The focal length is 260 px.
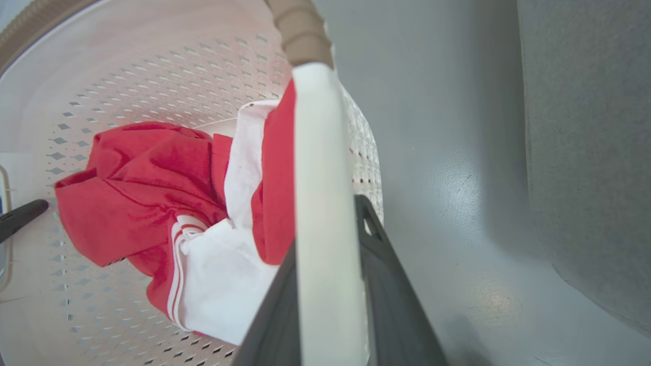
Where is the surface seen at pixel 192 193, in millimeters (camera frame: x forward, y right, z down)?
(191, -98, 8)

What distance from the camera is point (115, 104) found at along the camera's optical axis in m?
0.187

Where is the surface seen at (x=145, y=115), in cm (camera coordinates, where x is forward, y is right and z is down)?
(20.4, -14.3, -5.4)

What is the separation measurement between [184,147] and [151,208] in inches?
1.96

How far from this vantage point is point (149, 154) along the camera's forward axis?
0.185m

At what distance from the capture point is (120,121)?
19.7 cm

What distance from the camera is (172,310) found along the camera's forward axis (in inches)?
7.05

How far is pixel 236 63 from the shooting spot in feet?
0.562

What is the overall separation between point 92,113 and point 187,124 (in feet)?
0.209

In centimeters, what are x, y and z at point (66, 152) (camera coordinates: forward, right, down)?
(18.8, -19.4, -2.3)

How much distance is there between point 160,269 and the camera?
188mm

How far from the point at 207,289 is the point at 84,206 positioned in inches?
4.00

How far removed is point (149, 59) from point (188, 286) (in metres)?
0.152

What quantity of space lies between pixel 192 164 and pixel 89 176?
7.0cm

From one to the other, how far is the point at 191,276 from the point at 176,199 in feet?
0.179

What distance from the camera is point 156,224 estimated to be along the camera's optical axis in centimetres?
18.2

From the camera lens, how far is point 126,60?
0.162 m

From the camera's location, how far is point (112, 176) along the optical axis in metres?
0.185
